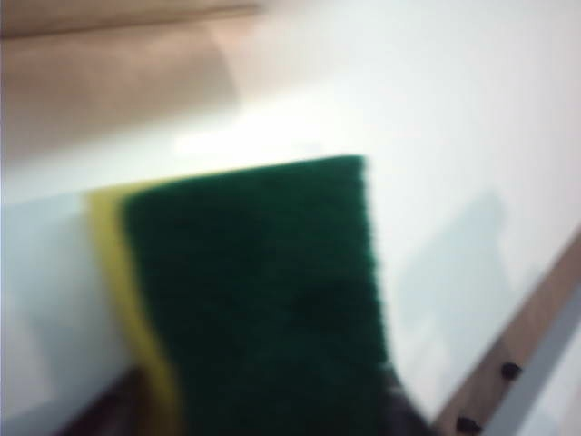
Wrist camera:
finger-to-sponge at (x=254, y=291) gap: 0.8 in
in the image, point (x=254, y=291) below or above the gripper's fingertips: above
